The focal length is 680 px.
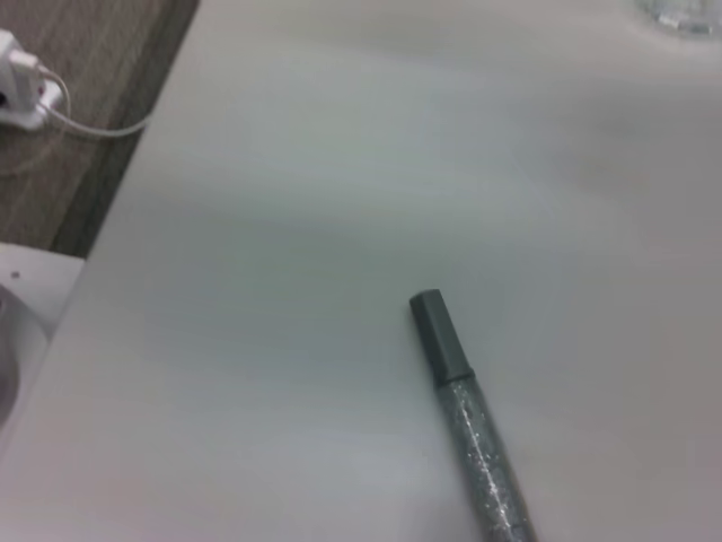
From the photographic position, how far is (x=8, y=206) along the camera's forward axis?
1.115m

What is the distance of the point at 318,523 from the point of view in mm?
209

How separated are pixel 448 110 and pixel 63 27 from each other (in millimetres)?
1227

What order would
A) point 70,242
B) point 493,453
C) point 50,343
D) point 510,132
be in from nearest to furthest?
point 493,453 < point 50,343 < point 510,132 < point 70,242

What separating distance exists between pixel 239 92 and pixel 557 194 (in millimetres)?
134

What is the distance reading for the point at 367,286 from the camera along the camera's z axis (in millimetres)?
243

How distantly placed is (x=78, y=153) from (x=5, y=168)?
0.120m

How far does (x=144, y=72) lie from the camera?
1.230 meters

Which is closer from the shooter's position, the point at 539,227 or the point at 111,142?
the point at 539,227

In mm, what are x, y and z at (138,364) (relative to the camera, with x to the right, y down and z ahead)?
(-78, 31, 232)

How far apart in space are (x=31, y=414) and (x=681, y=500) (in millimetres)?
208

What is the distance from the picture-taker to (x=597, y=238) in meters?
0.250

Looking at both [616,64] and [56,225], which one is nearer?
[616,64]

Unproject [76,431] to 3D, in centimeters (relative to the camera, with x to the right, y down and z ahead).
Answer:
(-9.4, 5.1, 22.2)

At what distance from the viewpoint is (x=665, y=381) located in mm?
227

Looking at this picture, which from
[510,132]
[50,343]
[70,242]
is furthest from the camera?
[70,242]

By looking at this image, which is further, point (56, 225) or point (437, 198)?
point (56, 225)

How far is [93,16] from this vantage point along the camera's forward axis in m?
1.286

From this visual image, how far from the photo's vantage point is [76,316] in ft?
0.785

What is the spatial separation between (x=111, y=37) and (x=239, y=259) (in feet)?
3.873

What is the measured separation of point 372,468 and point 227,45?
0.608 ft

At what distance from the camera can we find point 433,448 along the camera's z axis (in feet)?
0.716

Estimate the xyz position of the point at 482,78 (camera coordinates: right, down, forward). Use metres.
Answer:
(0.047, -0.080, 0.283)
